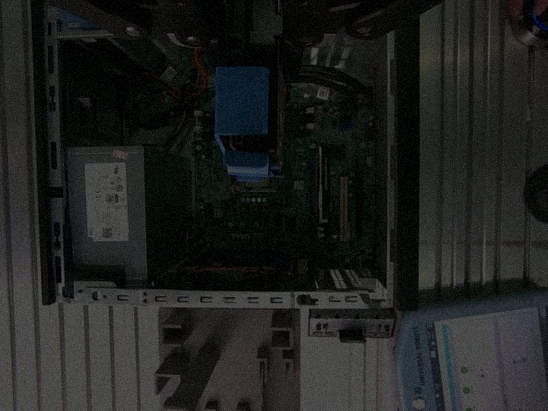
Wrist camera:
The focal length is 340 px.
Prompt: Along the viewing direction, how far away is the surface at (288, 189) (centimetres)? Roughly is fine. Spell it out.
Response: Forty-six centimetres.

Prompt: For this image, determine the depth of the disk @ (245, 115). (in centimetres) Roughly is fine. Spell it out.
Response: Twelve centimetres.

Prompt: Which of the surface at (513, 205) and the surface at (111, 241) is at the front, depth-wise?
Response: The surface at (111, 241).

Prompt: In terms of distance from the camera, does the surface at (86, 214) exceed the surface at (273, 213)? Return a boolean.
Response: False

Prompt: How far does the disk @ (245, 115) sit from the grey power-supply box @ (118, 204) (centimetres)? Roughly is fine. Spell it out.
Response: Twenty-six centimetres.

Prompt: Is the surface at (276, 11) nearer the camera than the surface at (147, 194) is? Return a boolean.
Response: True

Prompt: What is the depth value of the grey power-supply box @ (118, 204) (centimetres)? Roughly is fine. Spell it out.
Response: Thirty-three centimetres.

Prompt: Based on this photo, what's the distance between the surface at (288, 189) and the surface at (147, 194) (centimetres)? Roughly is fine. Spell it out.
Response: Nineteen centimetres.

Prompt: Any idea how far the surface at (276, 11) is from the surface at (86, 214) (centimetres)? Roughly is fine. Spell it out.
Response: Thirty centimetres.

